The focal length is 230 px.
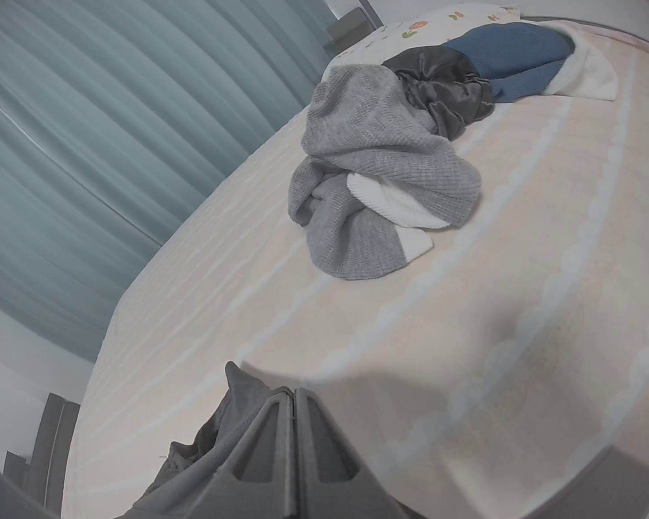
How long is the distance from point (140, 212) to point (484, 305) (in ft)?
5.369

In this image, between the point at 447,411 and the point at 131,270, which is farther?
the point at 131,270

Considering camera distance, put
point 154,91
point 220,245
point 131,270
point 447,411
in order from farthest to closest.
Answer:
point 131,270 → point 154,91 → point 220,245 → point 447,411

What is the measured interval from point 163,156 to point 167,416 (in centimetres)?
137.8

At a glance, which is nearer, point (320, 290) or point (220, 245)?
point (320, 290)

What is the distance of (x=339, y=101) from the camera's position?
224 millimetres

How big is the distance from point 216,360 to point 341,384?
164 mm

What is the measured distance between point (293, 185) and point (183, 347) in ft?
0.947

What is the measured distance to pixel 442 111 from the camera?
8.66 inches

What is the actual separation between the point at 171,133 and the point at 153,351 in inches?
49.18

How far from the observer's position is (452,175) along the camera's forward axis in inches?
6.06

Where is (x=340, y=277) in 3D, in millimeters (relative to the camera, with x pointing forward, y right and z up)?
(206, 14, -16)

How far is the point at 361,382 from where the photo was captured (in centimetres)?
14.6

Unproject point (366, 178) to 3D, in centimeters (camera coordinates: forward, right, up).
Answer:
(21.3, 4.0, 7.7)

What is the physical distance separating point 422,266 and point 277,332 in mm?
144

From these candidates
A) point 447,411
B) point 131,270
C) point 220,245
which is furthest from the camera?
point 131,270

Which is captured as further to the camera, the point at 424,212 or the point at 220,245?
the point at 220,245

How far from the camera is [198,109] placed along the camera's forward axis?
1.039 metres

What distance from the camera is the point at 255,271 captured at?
11.95 inches

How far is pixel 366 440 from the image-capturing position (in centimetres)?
11.9

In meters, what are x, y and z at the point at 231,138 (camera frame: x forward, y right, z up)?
(1.183, -0.521, 0.719)

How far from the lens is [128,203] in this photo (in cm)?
108.9

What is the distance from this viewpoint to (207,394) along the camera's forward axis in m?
0.208
